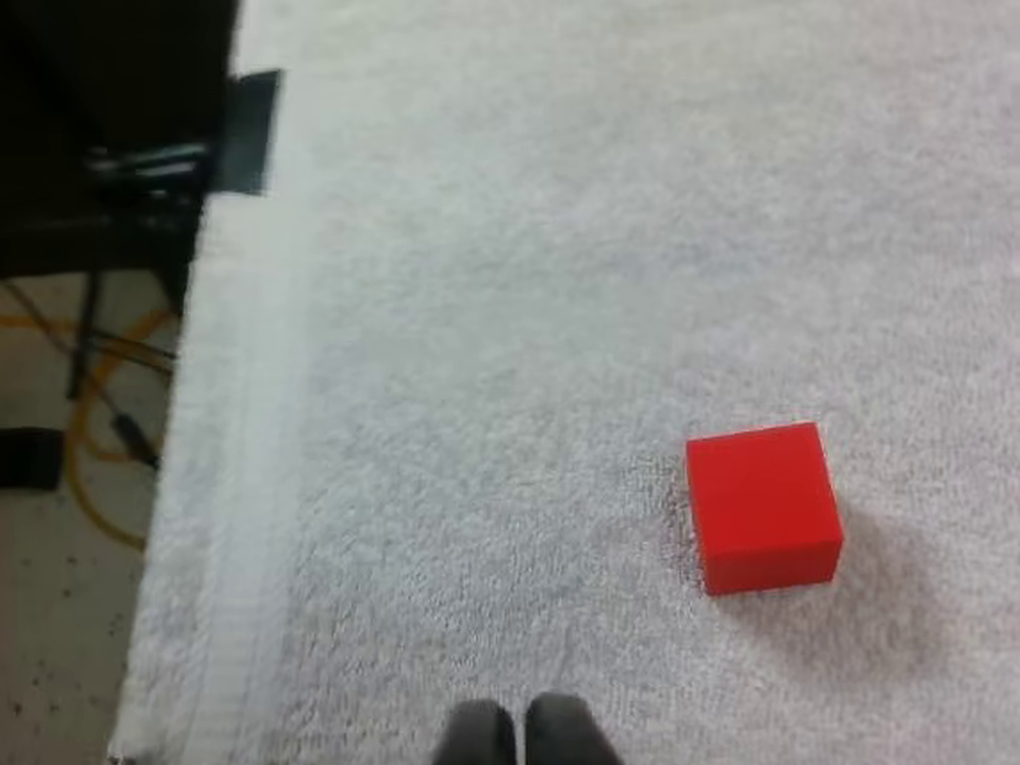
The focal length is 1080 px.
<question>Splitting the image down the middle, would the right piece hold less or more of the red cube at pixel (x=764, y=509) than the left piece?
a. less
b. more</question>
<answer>b.</answer>
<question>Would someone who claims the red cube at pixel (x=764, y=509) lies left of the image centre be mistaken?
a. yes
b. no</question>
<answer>a.</answer>
